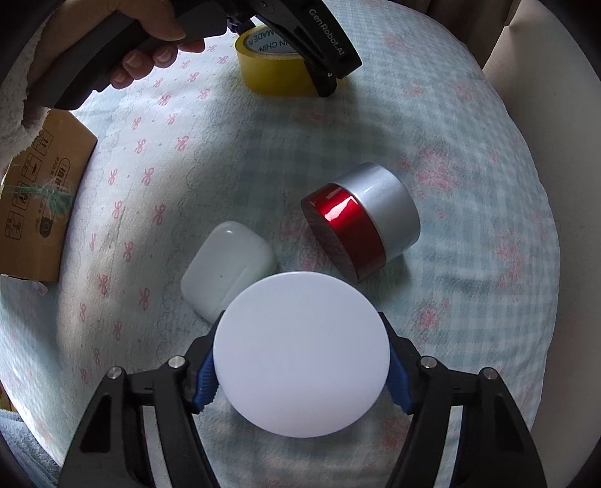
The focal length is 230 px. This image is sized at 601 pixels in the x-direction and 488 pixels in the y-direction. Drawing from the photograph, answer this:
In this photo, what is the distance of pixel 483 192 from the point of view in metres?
0.141

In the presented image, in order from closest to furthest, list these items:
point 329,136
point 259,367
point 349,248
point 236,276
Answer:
point 259,367 → point 349,248 → point 236,276 → point 329,136

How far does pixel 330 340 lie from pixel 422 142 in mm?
163

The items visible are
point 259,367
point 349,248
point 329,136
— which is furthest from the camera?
point 329,136

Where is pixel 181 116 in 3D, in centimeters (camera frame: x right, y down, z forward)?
(-10.3, -12.2, 15.3)

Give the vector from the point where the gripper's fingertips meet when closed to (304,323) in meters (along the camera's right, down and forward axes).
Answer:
(0.000, -0.013, -0.051)

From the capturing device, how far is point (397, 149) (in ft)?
0.477

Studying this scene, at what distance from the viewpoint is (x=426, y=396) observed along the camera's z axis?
0.178ft

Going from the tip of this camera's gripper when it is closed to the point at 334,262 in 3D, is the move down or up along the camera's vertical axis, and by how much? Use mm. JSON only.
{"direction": "up", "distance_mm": 33}

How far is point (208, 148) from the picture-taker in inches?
5.80

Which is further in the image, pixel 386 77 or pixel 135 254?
pixel 386 77

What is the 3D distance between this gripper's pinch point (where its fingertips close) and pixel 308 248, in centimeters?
4.2

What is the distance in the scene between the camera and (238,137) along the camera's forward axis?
148mm

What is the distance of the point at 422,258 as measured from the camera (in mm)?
131

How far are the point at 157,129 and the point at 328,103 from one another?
0.150m

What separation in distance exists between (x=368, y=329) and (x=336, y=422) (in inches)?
1.53

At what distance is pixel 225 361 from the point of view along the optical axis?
0.076m

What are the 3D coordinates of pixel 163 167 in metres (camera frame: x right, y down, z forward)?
(-0.107, -0.069, 0.145)

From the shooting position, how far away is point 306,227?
0.138m

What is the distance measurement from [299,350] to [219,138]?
0.154 metres

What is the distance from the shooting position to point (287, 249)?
136mm

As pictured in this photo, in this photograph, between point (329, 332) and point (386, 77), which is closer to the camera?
point (329, 332)

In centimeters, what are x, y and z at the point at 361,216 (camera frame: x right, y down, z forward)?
(2.6, -1.7, 9.5)

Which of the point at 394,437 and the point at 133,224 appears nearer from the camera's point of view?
the point at 394,437

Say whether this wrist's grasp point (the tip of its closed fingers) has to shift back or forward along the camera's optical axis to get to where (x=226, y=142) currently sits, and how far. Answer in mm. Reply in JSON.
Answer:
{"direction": "forward", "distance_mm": 19}

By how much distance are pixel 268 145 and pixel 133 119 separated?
159mm

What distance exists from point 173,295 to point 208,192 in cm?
7.2
